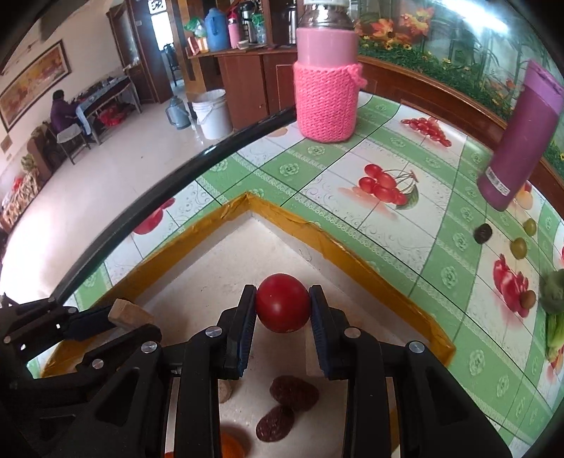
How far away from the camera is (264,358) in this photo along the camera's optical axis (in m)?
0.127

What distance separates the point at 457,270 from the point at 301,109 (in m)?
0.242

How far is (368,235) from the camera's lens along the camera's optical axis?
0.570 ft

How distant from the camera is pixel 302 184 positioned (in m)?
0.213

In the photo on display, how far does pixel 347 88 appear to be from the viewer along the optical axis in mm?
184

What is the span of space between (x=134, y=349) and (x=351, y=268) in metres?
0.134

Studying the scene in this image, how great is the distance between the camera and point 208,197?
0.212 metres

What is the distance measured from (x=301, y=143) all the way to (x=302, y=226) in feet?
0.529

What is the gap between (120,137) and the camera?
2.110 m

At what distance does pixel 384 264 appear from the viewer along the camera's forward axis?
0.158 meters

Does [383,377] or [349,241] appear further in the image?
[349,241]

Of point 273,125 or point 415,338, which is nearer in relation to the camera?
point 415,338

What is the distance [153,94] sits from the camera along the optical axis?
98.80 inches

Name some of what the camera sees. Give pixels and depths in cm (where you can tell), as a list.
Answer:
- dark fruit (482, 233)
- red tomato (283, 307): 10.1 cm
- leafy green vegetable (555, 292)

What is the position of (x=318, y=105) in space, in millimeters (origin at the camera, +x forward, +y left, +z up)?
(207, -42, 144)

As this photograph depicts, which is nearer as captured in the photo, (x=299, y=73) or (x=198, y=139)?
(x=299, y=73)

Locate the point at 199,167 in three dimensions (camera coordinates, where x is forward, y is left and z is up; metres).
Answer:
(0.230, 0.093, 0.078)

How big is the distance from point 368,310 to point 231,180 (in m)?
0.181
